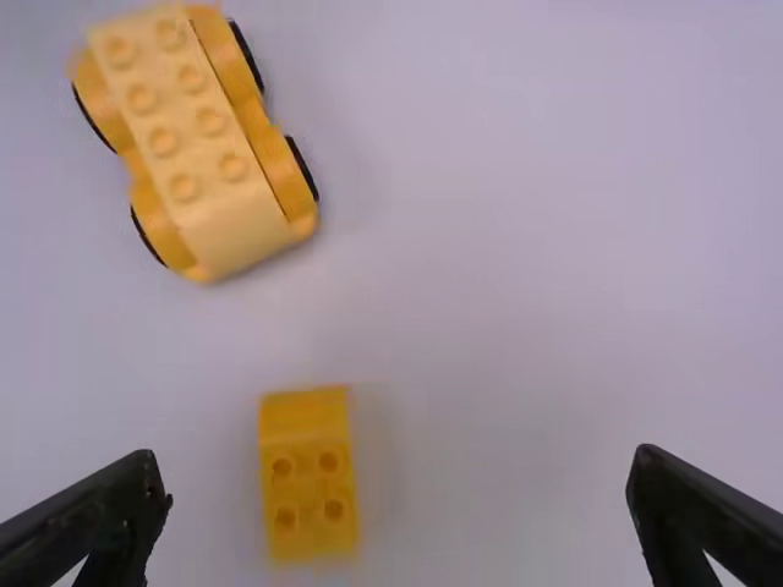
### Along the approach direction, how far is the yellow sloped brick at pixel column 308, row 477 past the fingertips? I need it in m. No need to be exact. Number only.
0.05

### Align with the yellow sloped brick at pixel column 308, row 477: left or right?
left

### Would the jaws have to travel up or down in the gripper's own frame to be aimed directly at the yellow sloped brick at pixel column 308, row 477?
down

